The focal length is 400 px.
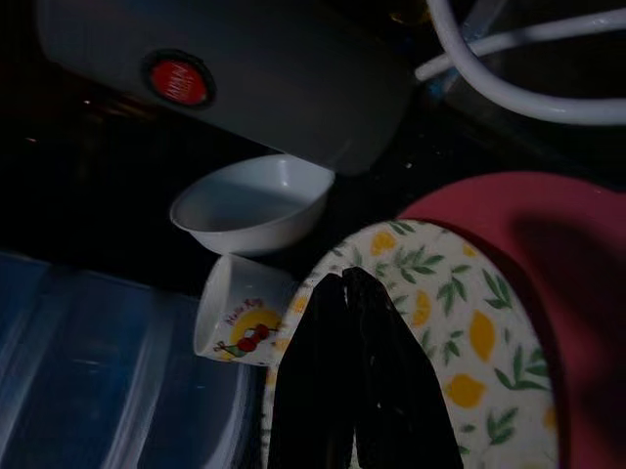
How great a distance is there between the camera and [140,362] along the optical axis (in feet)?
1.147

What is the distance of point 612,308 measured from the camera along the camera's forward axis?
0.124 m

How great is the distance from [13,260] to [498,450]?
17.49 inches

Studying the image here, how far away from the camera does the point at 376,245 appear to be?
0.772 feet

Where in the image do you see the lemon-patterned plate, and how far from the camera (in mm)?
[460,333], 172 mm

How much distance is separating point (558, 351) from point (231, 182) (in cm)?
33.3

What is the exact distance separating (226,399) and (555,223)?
0.334 meters

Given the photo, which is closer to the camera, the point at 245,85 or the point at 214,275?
the point at 245,85

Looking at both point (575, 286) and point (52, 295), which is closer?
point (575, 286)

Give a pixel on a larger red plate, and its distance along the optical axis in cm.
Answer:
[567, 254], 14.0 cm

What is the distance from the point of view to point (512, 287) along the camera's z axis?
153 millimetres

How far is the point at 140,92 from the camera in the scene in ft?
0.861

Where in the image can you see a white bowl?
(255,205)

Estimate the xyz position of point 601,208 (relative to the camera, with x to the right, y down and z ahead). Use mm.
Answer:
(95, -5, 130)

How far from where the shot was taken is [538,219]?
0.495ft

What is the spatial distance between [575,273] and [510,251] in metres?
0.028

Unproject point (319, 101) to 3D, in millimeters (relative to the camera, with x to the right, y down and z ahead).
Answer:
(3, -88, 279)

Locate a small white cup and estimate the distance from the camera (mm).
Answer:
[240,317], 295 mm

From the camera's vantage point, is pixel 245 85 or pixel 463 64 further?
pixel 245 85

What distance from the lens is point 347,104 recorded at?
0.286 meters

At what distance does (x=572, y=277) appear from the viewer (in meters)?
0.137
